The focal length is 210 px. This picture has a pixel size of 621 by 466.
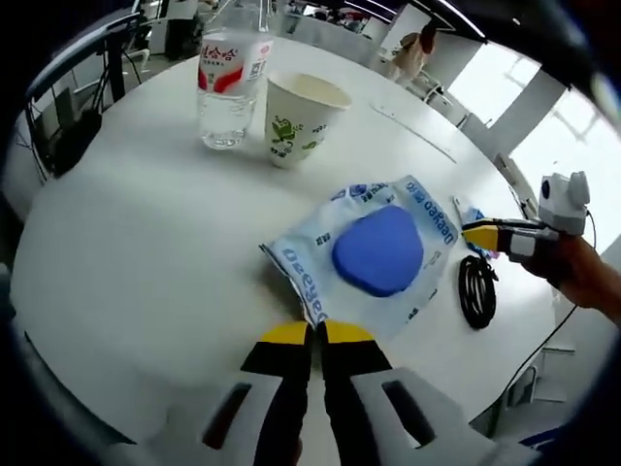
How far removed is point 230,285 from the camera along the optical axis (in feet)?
0.408

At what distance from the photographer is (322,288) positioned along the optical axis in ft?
0.443

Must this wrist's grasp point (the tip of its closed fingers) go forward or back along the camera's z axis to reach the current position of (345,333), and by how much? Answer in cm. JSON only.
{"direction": "back", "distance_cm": 3.1}

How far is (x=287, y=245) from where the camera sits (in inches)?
5.40

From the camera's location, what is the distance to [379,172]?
249mm

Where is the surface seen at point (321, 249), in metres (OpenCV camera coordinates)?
(0.004, 0.013, 0.153)

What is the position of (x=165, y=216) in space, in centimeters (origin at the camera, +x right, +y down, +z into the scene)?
(-11.6, -1.1, 12.6)

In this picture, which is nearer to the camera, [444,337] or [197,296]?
[197,296]

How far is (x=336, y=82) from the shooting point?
1.317 feet

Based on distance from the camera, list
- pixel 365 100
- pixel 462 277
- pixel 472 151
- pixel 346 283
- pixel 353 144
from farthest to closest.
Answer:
1. pixel 472 151
2. pixel 365 100
3. pixel 353 144
4. pixel 462 277
5. pixel 346 283

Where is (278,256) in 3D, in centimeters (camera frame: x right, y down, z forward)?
(-2.4, 1.6, 13.2)

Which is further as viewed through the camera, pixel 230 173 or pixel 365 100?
pixel 365 100

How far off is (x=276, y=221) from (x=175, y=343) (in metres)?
0.118

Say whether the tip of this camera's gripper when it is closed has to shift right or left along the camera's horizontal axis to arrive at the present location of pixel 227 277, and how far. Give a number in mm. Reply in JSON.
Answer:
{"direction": "left", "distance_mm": 57}

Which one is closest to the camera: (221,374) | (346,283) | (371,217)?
(221,374)

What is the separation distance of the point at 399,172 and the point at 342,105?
154 mm

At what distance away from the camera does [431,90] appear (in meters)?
2.242

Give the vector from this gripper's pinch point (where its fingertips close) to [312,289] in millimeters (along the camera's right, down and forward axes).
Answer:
(0, -13, 6)

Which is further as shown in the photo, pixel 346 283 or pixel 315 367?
pixel 346 283

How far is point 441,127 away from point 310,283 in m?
0.821

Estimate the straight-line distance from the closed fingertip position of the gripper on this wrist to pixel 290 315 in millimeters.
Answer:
16

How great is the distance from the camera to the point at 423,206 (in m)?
0.217

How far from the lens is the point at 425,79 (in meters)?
2.153

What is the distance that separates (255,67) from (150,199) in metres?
0.134

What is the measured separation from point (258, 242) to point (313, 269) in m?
0.045

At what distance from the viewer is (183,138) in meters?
0.167

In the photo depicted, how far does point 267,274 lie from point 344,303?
59mm
